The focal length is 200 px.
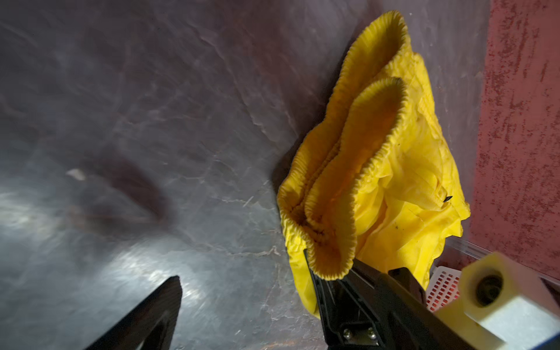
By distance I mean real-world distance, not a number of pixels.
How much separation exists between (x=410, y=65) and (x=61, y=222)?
8.81 inches

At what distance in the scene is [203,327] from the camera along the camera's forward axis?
0.476 feet

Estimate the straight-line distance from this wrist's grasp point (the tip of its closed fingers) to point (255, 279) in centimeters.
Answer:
7.8

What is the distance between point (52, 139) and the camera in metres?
0.079

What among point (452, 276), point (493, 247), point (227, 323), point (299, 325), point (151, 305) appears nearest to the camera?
point (151, 305)

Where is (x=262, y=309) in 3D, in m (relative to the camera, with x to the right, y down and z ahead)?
(-0.014, 0.115, 0.178)

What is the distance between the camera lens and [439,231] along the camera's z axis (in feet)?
0.660

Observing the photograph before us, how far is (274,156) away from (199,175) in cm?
5.3

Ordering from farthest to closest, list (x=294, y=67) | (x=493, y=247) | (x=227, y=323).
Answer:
1. (x=493, y=247)
2. (x=227, y=323)
3. (x=294, y=67)

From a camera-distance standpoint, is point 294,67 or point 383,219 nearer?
point 294,67

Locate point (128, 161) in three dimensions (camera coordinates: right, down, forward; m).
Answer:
(-0.072, -0.005, 0.095)

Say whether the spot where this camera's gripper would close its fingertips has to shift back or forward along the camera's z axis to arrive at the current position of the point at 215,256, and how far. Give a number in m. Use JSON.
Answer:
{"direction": "forward", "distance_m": 0.042}

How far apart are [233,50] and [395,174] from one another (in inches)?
6.40

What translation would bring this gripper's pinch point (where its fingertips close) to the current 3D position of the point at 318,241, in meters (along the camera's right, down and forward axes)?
(0.028, -0.008, 0.040)

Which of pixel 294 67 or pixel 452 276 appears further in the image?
pixel 452 276

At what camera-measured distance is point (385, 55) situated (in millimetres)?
148

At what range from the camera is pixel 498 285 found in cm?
11.1

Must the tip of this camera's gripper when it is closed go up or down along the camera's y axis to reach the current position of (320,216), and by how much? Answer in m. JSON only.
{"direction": "up", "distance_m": 0.023}

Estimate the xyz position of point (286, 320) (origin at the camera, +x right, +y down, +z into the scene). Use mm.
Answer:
(9, 142, 203)

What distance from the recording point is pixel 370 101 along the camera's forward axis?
13.0 cm

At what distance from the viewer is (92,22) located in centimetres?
7.7

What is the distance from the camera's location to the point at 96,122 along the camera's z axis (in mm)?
85

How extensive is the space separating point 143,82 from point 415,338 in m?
0.146

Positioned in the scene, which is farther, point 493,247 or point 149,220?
point 493,247

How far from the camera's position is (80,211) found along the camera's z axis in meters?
0.089

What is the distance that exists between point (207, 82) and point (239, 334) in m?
0.186

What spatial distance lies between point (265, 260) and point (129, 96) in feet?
0.449
